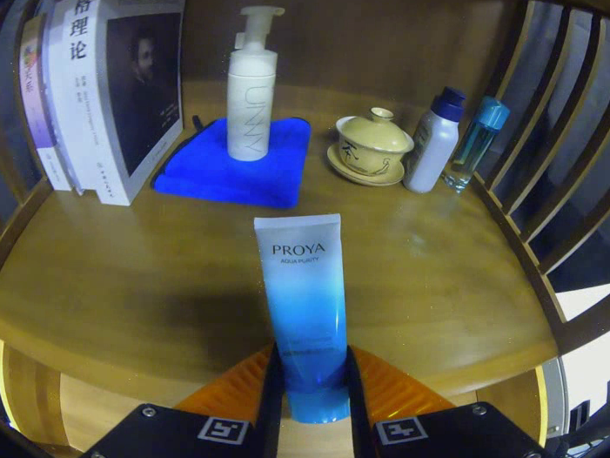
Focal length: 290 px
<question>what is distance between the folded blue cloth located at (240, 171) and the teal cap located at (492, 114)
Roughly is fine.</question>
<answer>27 cm</answer>
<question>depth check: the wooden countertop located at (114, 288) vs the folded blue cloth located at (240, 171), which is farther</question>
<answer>The folded blue cloth</answer>
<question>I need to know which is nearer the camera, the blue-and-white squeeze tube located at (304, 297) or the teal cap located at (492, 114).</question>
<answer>The blue-and-white squeeze tube</answer>
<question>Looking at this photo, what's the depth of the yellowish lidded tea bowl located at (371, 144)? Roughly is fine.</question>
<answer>25 cm</answer>
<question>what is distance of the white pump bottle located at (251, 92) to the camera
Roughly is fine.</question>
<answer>21 cm</answer>
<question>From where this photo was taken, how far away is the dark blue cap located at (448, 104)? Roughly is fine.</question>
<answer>22 cm</answer>
